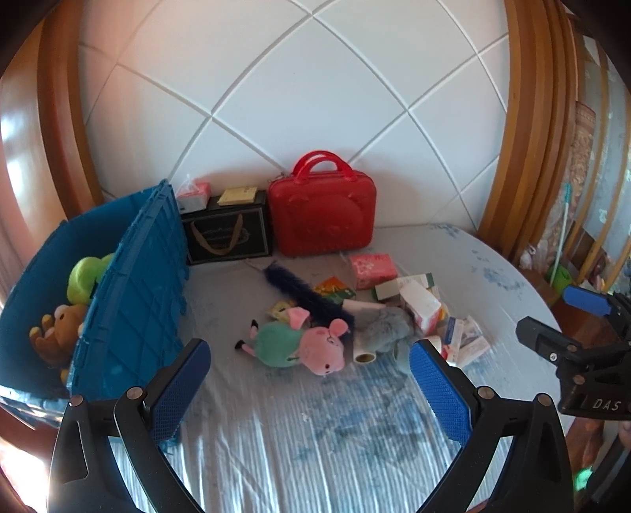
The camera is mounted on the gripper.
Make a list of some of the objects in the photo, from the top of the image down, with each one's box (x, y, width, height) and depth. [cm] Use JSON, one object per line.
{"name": "red carrying case", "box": [268, 150, 108, 106], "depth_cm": 62.8}
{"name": "pink box", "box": [350, 254, 48, 36], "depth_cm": 62.1}
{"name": "dark blue fuzzy duster", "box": [263, 263, 92, 80], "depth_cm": 54.4}
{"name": "white small box", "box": [400, 280, 42, 55], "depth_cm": 43.7}
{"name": "cardboard tube", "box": [342, 299, 44, 16], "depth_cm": 54.1}
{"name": "pink pig plush toy", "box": [235, 307, 114, 69], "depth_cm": 43.9}
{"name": "gray plush toy", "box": [355, 307, 59, 47], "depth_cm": 43.1}
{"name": "white small box", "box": [444, 317, 21, 49], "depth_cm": 46.1}
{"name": "cardboard tube", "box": [353, 333, 24, 32], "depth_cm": 46.4}
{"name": "white small box", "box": [457, 336, 34, 33], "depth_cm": 44.1}

